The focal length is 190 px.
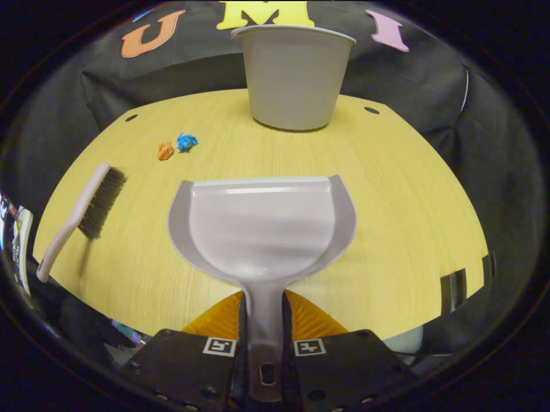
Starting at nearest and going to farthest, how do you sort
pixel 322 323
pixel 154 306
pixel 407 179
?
pixel 322 323 → pixel 154 306 → pixel 407 179

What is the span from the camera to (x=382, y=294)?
16.2cm

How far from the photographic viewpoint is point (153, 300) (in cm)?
14.9

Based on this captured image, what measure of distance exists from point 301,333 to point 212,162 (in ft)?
0.928

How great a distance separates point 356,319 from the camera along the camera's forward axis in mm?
147

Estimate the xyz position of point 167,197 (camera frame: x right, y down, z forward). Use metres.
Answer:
(-0.154, -0.018, 0.239)

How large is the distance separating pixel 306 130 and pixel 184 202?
278mm

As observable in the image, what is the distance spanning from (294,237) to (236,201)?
8.0 centimetres

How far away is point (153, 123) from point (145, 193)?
32.1cm

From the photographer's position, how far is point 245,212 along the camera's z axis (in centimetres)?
20.5

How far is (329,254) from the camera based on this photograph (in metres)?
0.165

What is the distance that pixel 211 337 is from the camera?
65 millimetres

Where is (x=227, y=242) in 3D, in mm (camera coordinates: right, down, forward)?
(-48, 42, 183)

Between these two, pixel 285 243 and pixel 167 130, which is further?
pixel 167 130

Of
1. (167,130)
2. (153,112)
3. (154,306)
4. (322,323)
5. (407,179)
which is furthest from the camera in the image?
(153,112)

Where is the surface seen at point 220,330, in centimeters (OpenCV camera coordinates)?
(-2.9, 7.7, 7.8)

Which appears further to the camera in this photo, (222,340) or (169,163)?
(169,163)

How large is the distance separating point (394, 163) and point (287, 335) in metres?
0.360

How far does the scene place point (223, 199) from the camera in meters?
0.214

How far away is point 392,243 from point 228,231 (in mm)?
200

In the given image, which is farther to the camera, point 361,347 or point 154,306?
point 154,306

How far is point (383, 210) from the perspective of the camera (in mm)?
233

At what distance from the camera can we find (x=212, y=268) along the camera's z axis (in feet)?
0.519
